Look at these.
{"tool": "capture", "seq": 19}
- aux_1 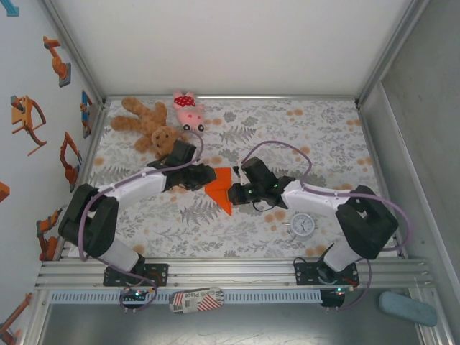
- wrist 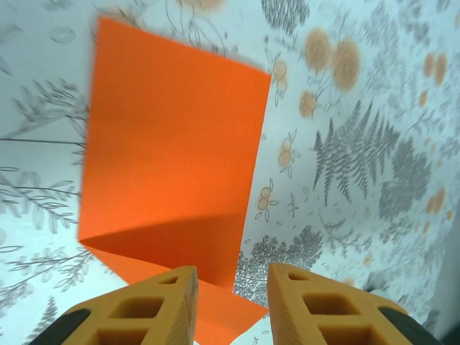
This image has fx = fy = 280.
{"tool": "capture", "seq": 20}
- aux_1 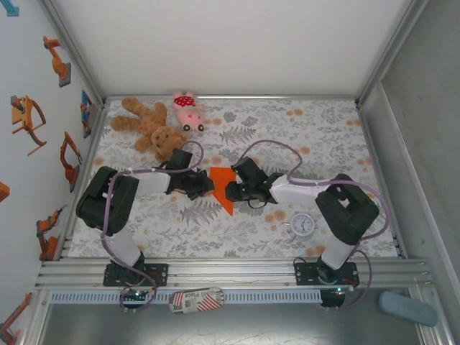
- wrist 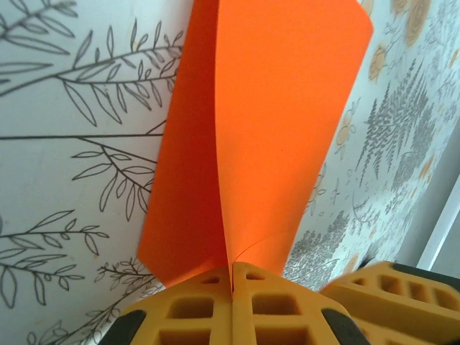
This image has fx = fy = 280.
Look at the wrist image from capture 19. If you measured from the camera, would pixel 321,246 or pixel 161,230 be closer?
pixel 161,230
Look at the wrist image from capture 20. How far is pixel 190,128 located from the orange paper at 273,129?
about 3.8cm
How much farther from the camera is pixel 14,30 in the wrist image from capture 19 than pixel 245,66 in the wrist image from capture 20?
2.0cm
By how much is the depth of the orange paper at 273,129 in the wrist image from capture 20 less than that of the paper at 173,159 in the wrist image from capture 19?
4.5cm
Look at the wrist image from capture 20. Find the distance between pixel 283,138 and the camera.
about 11.1cm
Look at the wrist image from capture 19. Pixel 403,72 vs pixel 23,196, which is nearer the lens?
pixel 23,196
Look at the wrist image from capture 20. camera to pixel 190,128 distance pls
about 7.7cm
